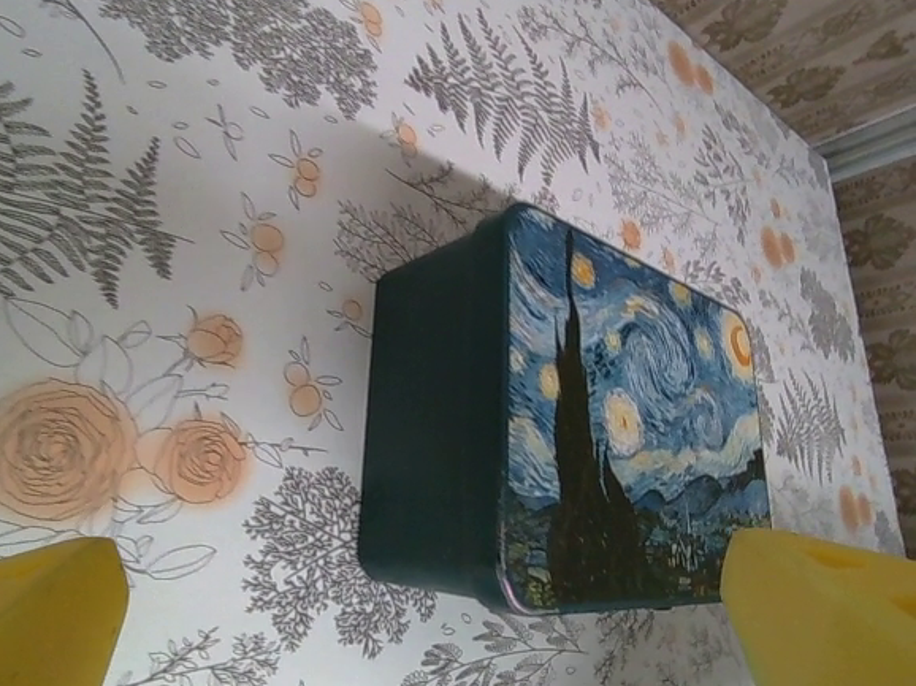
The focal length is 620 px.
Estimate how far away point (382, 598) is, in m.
0.227
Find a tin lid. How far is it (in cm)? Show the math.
Pixel: (633, 480)
Endpoints: (632, 605), (640, 261)
Size in the image = sqrt((640 - 632)^2 + (605 - 261)^2) = 344 px
Actual size: about 12.7 cm
Distance = focal length * actual size / size in the image = 620 * 12.7 / 344 = 22.9 cm
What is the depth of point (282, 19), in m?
0.254
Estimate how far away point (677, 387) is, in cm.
24.4
